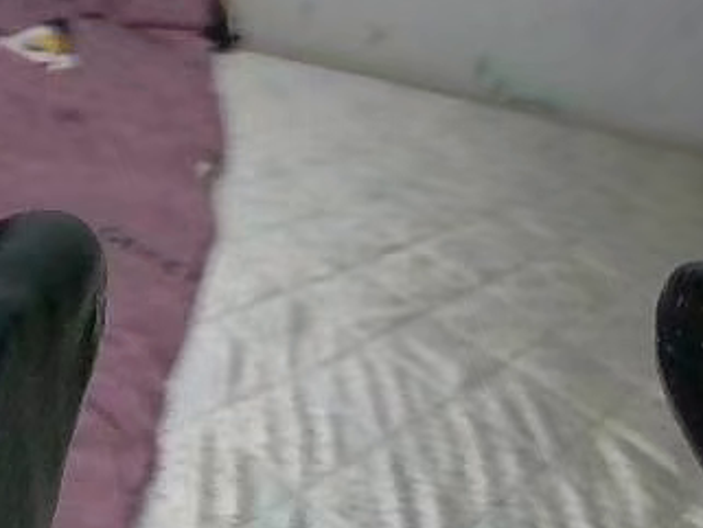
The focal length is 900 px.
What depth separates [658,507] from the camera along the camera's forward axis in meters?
0.694

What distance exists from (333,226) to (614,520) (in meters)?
0.407

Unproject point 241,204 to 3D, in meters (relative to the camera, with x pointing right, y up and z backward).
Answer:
(-0.114, 0.063, -0.921)

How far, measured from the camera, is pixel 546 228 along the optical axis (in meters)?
1.070

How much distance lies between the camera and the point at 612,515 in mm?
672

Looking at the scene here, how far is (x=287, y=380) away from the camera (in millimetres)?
704

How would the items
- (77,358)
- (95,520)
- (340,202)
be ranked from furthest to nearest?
(340,202)
(95,520)
(77,358)

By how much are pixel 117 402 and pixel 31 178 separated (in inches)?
12.17

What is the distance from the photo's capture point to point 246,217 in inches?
35.50

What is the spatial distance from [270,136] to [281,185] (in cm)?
12.5

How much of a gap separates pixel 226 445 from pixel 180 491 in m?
0.056

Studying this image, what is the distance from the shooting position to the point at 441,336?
81.2cm

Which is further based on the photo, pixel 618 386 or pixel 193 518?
pixel 618 386

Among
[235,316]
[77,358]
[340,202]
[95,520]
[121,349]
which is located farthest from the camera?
[340,202]

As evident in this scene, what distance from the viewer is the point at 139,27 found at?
116.9 centimetres

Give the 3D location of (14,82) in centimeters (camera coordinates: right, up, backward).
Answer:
(-36.2, 19.6, -93.8)

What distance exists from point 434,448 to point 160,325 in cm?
23.0

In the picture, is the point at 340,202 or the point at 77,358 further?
the point at 340,202

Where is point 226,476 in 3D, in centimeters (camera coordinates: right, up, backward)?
(-8.4, -14.1, -60.3)

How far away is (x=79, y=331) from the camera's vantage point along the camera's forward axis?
0.094 m

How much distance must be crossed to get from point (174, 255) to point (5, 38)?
408 mm

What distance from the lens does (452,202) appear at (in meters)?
1.065

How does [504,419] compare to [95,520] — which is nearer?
[95,520]
